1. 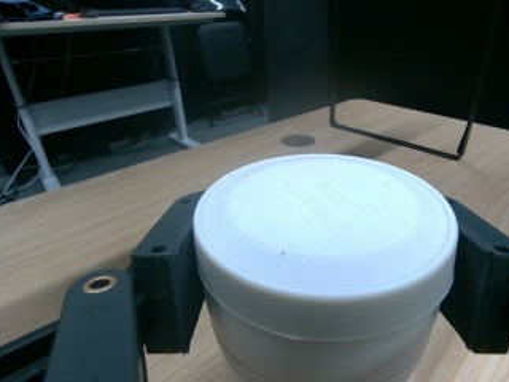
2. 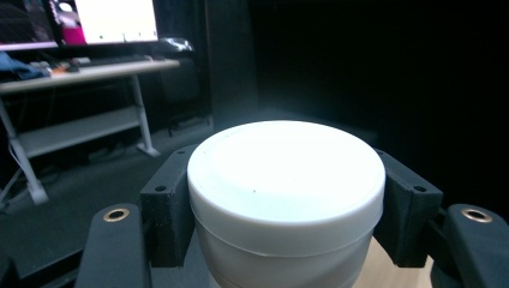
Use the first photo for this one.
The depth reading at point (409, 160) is 35.6 cm.
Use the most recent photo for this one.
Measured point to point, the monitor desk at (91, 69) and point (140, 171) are 77.4 cm apart.
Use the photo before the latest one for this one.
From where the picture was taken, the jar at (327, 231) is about 7.1 cm away.
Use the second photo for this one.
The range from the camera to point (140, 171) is 189.7 cm.
